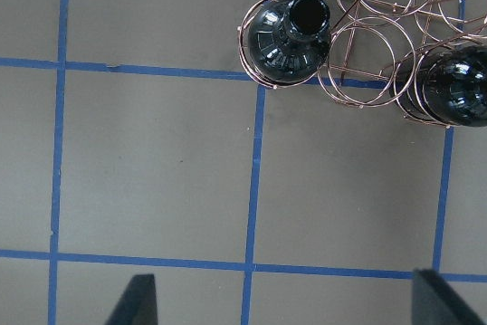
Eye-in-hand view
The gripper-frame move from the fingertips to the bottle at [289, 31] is 0.01 m to the right, 0.11 m up and 0.12 m forward.
